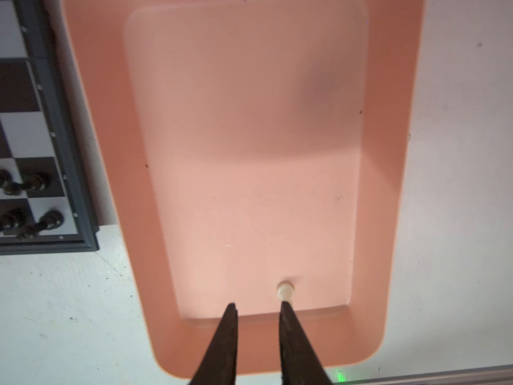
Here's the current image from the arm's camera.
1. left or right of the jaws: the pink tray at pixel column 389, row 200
right
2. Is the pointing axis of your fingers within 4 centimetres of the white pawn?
nope
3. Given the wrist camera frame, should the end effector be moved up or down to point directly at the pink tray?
up
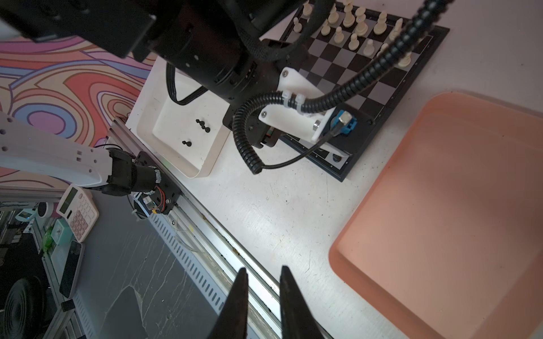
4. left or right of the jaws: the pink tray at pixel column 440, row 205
right
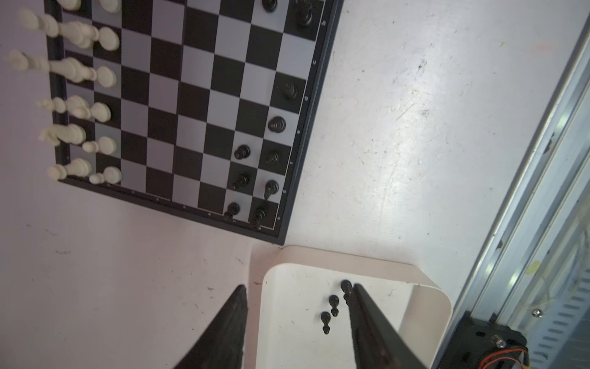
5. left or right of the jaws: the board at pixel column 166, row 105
left
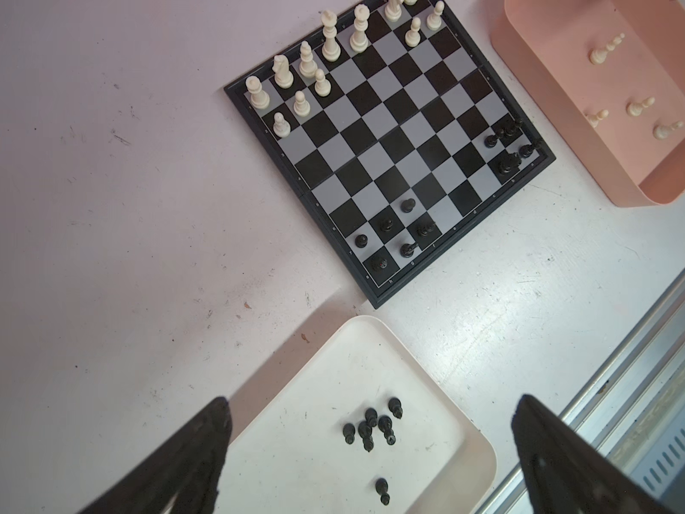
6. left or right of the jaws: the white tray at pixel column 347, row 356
left
